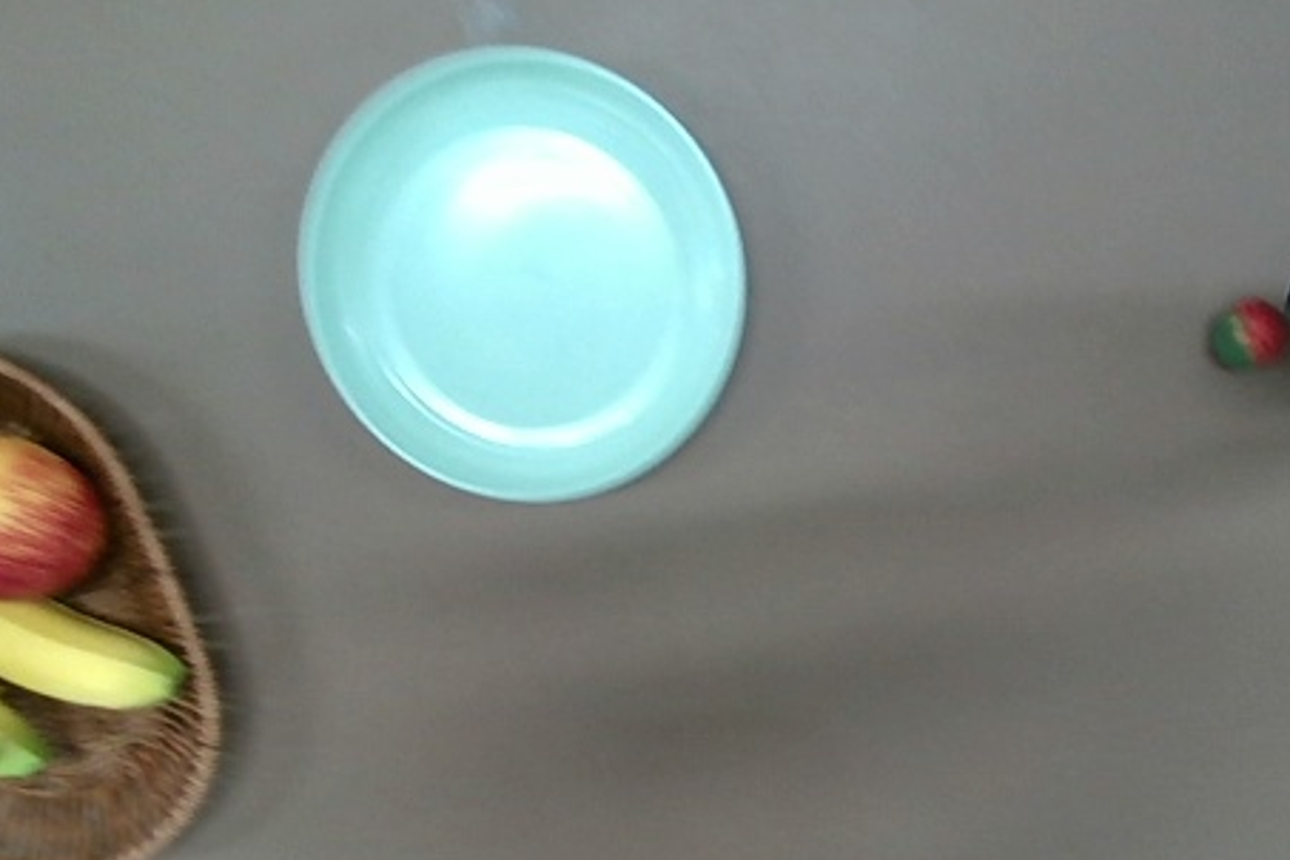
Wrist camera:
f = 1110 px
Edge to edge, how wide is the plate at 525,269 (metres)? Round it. 0.21 m
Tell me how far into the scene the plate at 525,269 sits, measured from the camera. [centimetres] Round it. 51 cm
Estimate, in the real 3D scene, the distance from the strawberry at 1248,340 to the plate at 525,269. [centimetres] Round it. 34 cm
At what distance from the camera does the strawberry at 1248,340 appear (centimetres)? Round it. 52 cm
